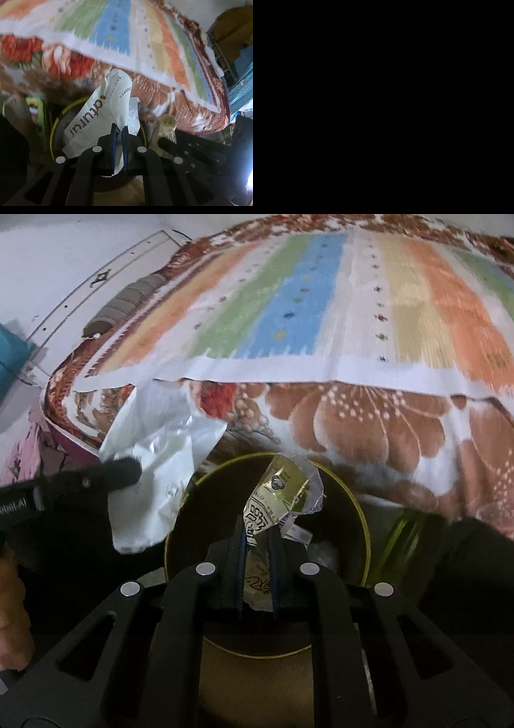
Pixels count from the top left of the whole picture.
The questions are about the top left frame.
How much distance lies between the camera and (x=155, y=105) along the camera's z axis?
35.6 centimetres

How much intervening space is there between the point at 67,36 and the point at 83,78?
0.115m

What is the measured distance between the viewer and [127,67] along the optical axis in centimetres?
28.6

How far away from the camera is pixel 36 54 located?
0.608 ft

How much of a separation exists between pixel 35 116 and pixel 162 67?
1.753ft

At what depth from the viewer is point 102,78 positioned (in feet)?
0.857

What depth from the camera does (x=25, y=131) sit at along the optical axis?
28.7 cm

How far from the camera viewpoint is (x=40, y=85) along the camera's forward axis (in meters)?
0.271

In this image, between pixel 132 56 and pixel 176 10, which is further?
pixel 176 10

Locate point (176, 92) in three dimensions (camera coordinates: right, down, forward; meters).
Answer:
(0.174, -0.036, 0.375)

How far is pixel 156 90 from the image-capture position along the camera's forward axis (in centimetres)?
33.0

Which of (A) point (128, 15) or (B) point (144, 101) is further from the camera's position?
(A) point (128, 15)

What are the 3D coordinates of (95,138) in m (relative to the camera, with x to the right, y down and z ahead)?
(-0.039, 0.046, 0.142)

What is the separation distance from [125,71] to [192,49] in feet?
2.602

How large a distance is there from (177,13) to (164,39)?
803mm

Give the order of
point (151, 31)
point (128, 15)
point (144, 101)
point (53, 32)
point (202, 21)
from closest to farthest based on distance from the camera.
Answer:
point (53, 32)
point (144, 101)
point (128, 15)
point (151, 31)
point (202, 21)

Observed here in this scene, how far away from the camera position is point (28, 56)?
0.587ft
